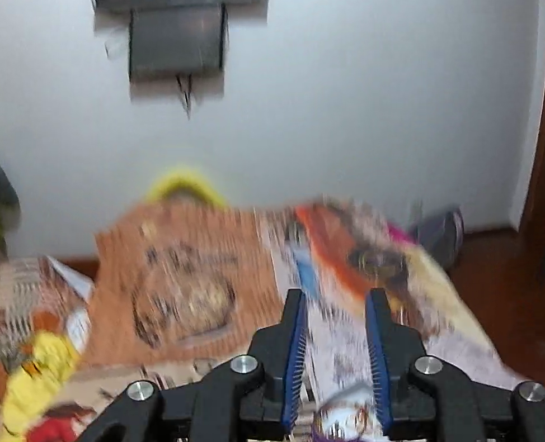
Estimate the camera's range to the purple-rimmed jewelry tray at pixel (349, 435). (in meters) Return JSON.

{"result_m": 0.31}

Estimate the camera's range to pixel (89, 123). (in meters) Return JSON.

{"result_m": 1.31}

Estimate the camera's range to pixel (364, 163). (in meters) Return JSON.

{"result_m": 1.61}

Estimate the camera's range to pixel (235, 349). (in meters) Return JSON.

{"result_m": 0.56}

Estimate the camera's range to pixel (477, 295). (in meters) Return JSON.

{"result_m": 1.45}

